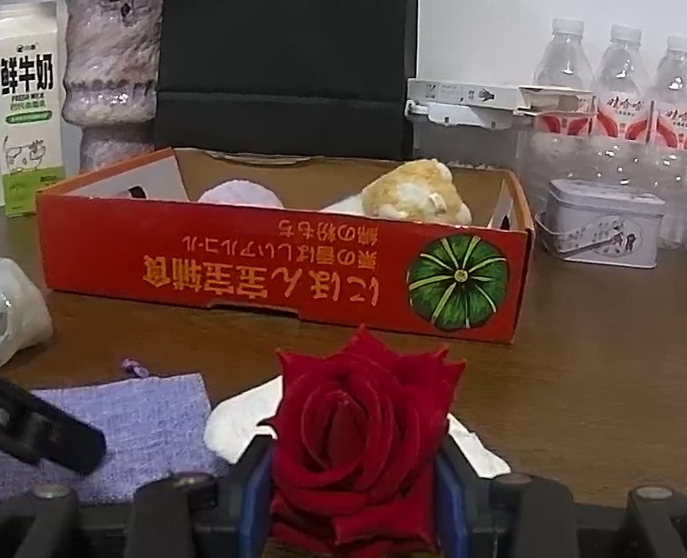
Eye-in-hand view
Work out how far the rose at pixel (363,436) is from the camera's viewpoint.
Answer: roughly 0.128 meters
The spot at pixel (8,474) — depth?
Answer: roughly 0.220 meters
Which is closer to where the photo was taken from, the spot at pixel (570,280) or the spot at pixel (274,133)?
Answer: the spot at pixel (570,280)
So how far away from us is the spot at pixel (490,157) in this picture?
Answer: roughly 0.588 meters
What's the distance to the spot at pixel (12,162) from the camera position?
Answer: roughly 0.629 meters
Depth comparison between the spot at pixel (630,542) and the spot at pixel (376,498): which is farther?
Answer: the spot at pixel (376,498)
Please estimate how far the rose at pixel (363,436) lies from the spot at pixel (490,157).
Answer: roughly 0.501 meters
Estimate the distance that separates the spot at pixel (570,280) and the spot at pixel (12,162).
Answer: roughly 0.571 meters
